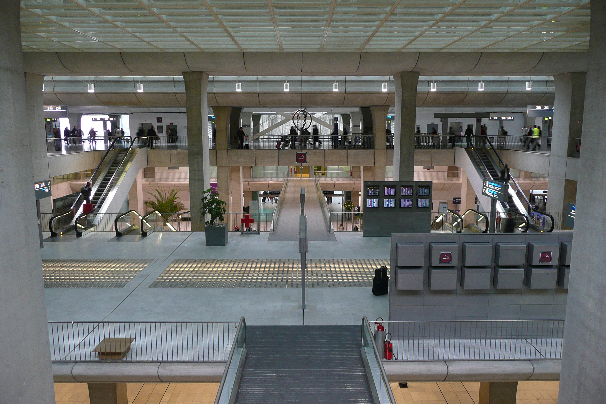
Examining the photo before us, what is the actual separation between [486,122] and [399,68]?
2726 cm

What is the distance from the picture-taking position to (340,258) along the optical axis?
47.8 ft

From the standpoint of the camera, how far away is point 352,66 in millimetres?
17141

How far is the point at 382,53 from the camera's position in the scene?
16859 millimetres

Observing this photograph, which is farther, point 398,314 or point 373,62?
point 373,62

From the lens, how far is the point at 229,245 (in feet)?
53.5

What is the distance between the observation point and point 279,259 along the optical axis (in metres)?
14.5

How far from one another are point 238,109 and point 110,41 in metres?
18.4

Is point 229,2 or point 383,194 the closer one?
point 229,2

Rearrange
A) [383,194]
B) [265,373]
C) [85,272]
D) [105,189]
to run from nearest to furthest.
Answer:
[265,373]
[85,272]
[383,194]
[105,189]

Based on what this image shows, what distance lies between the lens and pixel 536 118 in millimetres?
38344

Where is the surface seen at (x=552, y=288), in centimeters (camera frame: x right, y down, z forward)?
(535, 185, 933)

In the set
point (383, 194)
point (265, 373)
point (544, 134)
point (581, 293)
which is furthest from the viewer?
point (544, 134)

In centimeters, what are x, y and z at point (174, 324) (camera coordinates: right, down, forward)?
(-286, 272, 965)

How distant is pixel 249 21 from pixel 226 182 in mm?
19683

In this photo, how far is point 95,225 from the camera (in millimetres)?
19078

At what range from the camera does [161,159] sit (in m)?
28.6

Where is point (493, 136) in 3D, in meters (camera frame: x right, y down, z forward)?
(12.74, -4.42, 29.22)

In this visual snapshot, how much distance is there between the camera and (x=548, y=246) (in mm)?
8977

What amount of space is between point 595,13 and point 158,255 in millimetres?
13529

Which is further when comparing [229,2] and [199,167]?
[199,167]

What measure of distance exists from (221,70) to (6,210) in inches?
503

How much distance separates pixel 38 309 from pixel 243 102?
2162 centimetres
